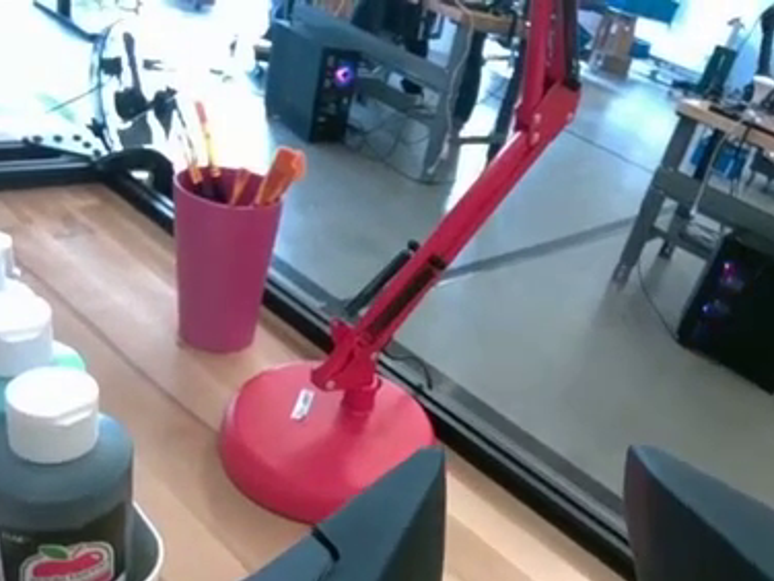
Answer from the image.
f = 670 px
Question: Does the white cap at (52, 394) lie closer than 9 centimetres to the tips of the claw?
Answer: no

Question: Tell me how much farther the gripper must advance to line up with the red cup at (227, 233). Measure in centimeters.
Answer: 38 centimetres

Question: Need the left-right offset of the red cup at (227, 233) wrt the fingertips. Measure in centimeters.
Answer: 20 centimetres to the left

